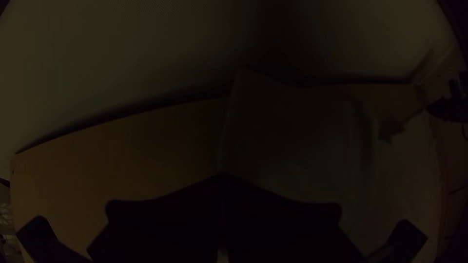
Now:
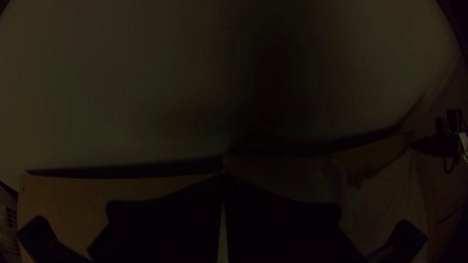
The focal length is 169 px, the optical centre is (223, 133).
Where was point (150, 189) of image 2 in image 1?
[116, 131]
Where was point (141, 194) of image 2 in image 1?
[106, 139]
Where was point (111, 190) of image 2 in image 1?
[78, 142]
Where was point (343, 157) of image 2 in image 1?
[356, 89]
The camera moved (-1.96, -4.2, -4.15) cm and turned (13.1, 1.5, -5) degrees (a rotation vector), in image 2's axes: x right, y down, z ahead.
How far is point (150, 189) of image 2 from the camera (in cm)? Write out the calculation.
In image 1: (116, 131)
Lens distortion: too large to triangulate
Estimated depth ~ 16.5 cm
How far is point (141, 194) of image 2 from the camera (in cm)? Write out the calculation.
In image 1: (106, 139)
Lens distortion: too large to triangulate
Estimated depth ~ 15.9 cm
